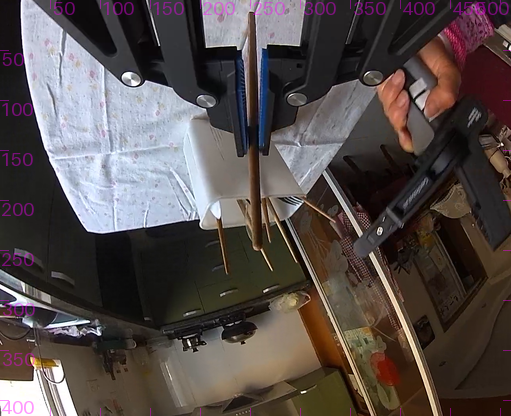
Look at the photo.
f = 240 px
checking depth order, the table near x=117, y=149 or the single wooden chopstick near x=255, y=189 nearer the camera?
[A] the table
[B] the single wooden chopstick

[B]

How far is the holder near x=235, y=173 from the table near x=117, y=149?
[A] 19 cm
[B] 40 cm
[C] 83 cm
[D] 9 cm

[A]

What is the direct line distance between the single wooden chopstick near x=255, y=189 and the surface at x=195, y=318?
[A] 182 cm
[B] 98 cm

[A]

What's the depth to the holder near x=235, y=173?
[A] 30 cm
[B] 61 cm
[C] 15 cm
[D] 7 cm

[A]

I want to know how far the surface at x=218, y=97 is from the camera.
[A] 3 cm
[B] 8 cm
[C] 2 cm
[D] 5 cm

[B]

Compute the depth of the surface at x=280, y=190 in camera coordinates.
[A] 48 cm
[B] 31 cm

[B]

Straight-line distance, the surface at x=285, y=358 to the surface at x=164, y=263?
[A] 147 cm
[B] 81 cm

[A]

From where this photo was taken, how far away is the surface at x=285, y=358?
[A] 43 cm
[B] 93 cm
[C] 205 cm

[C]

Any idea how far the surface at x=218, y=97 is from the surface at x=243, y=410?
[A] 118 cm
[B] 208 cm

[B]

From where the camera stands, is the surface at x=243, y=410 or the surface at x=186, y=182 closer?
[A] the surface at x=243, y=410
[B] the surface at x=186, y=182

[B]

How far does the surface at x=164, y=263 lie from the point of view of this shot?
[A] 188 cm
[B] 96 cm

[A]

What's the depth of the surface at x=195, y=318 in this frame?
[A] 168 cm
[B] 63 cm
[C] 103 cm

[A]

